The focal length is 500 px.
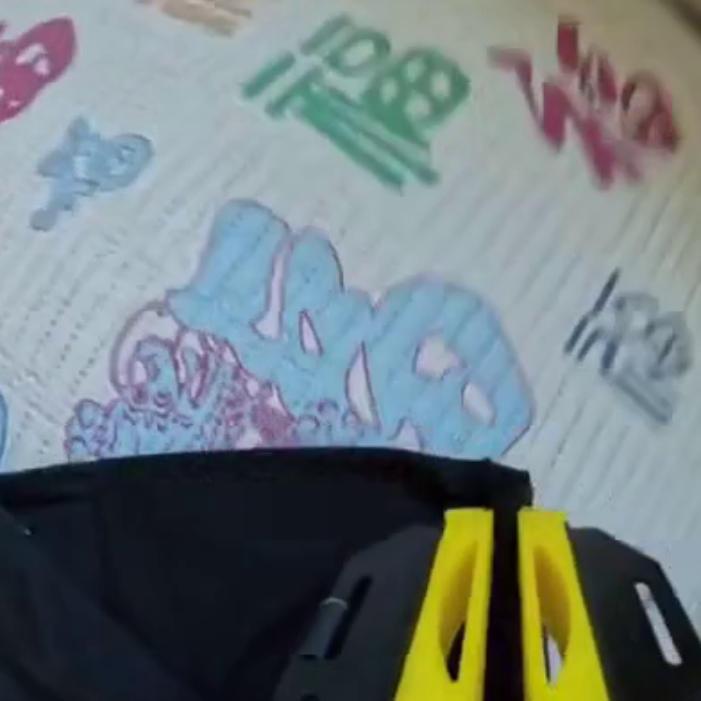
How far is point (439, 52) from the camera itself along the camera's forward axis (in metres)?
0.279

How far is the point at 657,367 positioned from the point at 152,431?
0.258 m

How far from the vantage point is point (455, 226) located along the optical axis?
0.252 meters

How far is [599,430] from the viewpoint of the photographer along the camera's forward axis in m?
0.233

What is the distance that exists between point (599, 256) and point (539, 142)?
77 mm

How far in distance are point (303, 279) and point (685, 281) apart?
0.730 ft

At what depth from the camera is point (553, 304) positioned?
0.248m

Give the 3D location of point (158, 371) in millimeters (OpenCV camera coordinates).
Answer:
(-83, 5, 218)

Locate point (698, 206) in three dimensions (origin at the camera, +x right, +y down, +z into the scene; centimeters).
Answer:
(21.8, -11.1, 28.0)

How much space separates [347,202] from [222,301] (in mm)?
74

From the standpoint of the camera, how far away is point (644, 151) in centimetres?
28.3

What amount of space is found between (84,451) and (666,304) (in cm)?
31.1

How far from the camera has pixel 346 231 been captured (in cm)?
24.4

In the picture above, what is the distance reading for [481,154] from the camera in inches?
10.42

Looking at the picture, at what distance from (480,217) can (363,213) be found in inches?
2.33

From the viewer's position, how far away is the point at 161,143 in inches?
9.63

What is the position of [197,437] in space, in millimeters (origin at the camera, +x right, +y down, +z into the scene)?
(-66, 33, 212)

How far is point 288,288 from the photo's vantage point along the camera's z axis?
233 mm
